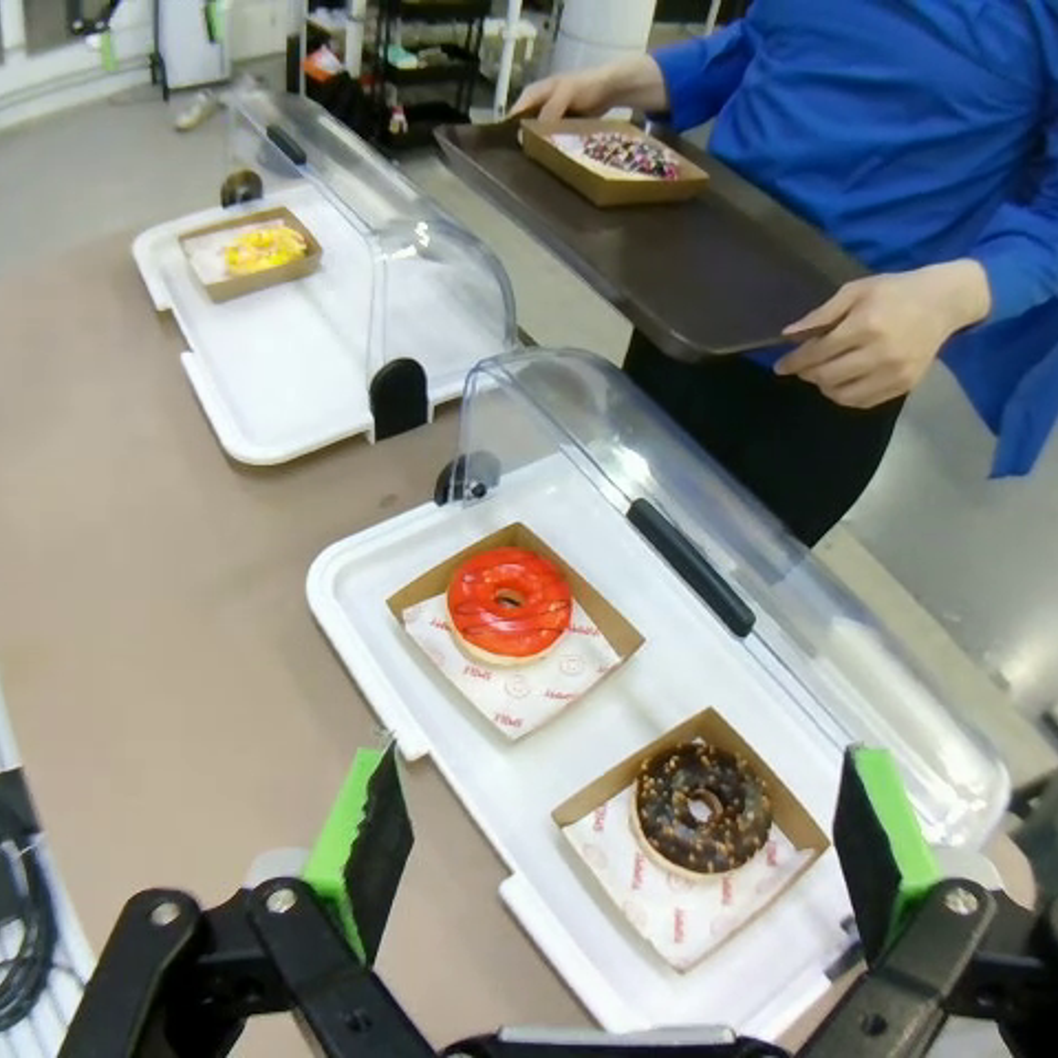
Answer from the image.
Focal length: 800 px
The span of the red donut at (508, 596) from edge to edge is 8.9 centimeters.
